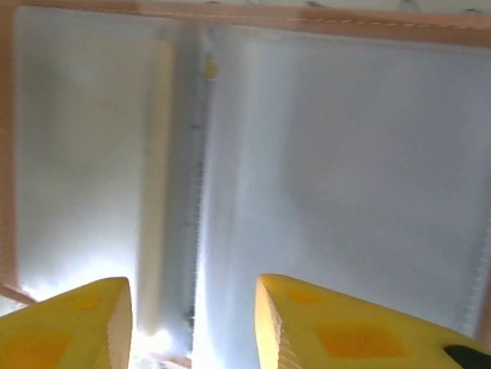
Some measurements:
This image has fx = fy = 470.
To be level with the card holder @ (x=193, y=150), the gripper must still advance 1.7 in.
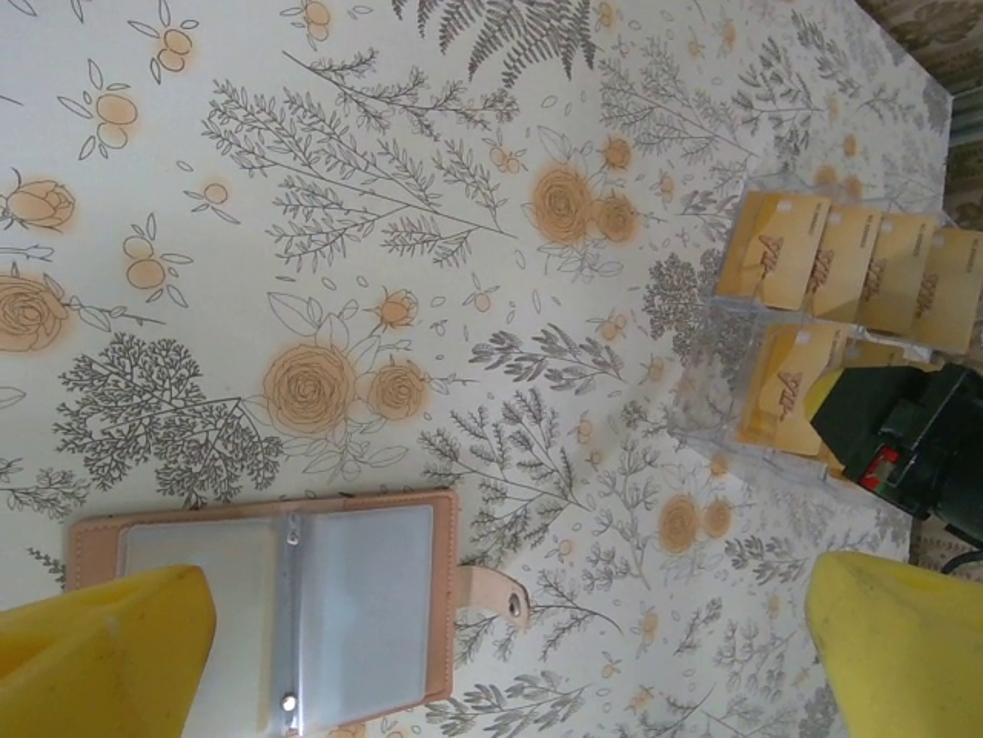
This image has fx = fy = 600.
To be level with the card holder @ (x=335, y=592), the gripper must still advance 4.8 in.
